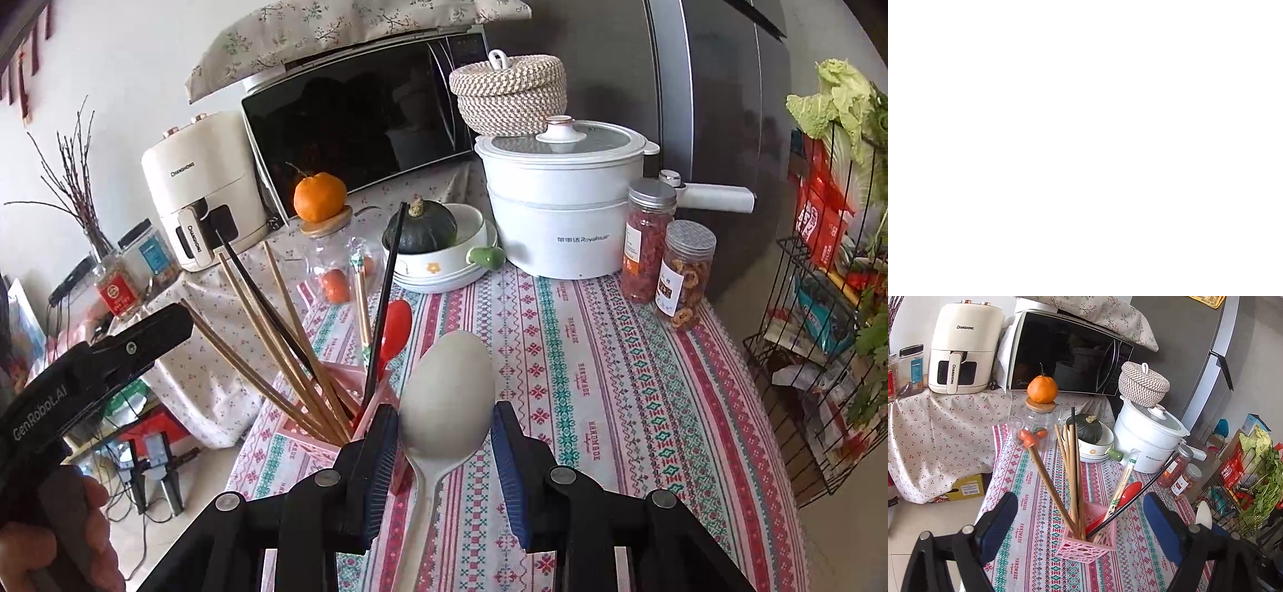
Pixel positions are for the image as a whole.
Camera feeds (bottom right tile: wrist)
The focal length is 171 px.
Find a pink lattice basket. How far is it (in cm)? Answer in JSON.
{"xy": [1087, 544], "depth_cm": 19.8}
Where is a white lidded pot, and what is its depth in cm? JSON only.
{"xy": [1148, 437], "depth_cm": 44.0}
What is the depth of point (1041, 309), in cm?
33.5
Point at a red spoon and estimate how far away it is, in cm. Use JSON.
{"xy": [1129, 492], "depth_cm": 24.6}
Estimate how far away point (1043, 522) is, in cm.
30.5
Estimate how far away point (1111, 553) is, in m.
0.286
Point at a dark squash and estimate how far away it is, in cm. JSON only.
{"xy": [1087, 432], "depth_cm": 44.7}
